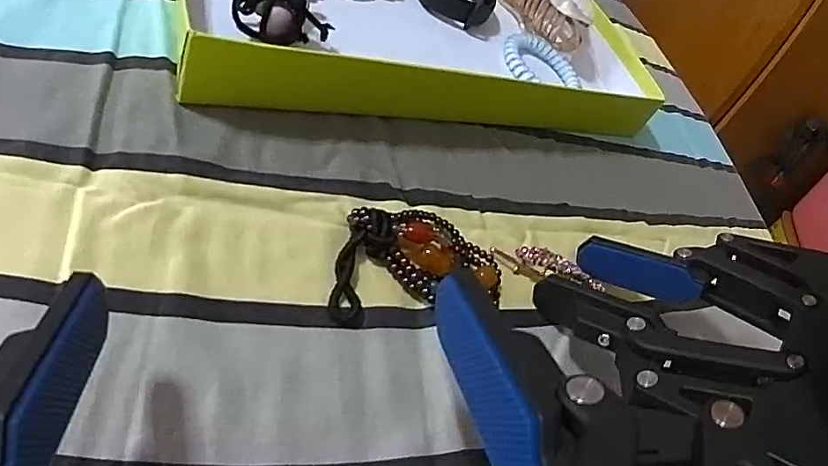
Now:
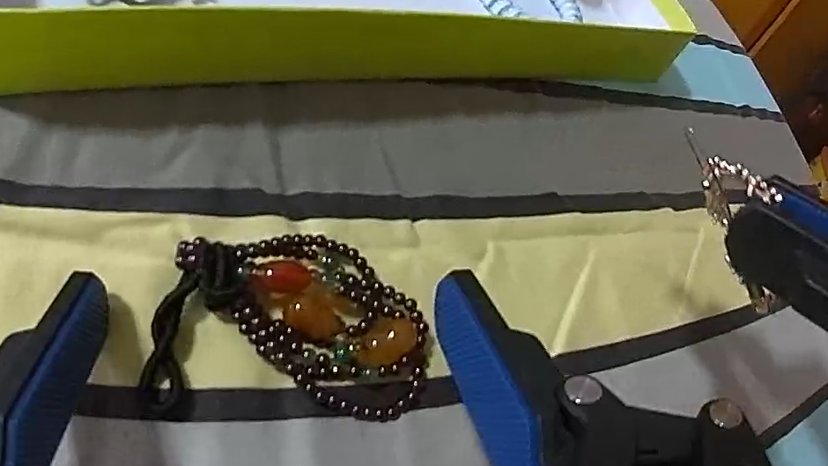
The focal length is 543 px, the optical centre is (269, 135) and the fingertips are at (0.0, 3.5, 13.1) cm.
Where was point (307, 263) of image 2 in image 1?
[430, 226]
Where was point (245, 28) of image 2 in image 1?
[373, 75]
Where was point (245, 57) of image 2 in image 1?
[370, 96]
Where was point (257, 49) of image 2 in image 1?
[378, 91]
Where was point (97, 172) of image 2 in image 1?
[279, 164]
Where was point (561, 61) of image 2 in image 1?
[567, 117]
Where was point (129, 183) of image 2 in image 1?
[303, 173]
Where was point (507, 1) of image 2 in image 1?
[531, 73]
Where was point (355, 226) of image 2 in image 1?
[448, 212]
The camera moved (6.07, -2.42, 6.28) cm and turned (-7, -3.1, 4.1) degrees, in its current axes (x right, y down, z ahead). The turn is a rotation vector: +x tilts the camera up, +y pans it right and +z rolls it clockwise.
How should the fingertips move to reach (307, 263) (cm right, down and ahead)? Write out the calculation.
Match in image 1: (430, 226)
Lens distortion: small
Corrected for the turn = (430, 226) rotated by (7, 3.1, -4.1) degrees = (464, 147)
Shift in x = 464 - 307 = 157 px
Pixels from centre = 464 - 269 = 195 px
Depth = (focal length * move right - pixels from centre * move ahead) / shift = (543 * 6.07 - 195 * 6.28) / 157 = (3296.01 - 1224.6) / 157 = 2071.41 / 157 = 13.2 cm
Right of the camera = (x - centre x) * depth / focal length = (307 - 269) * 13.2 / 543 = 0.9 cm
Down from the camera = (y - centre y) * depth / focal length = (263 - 135) * 13.2 / 543 = 3.1 cm
Offset = (right, down, depth) - fingertips = (0.9, 3.1, 13.2) - (0.0, 3.5, 13.1) = (0.9, -0.4, 0.1) cm
Between the fingers? yes
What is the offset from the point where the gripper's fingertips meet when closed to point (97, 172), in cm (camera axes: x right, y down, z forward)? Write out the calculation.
Match in image 1: (279, 164)
Lens distortion: small
Corrected for the turn = (279, 164) rotated by (7, 3.1, -4.1) degrees = (308, 96)
Shift in x = 308 - 97 = 211 px
Pixels from centre = 308 - 269 = 39 px
Depth = (focal length * move right - pixels from centre * move ahead) / shift = (543 * 6.07 - 39 * 6.28) / 211 = (3296.01 - 244.92) / 211 = 3051.09 / 211 = 14.5 cm
Right of the camera ≈ -4.8 cm
Down from the camera ≈ 1.0 cm
Offset = (right, down, depth) - fingertips = (-4.8, 1.0, 14.5) - (0.0, 3.5, 13.1) = (-4.8, -2.5, 1.4) cm
Between the fingers? no
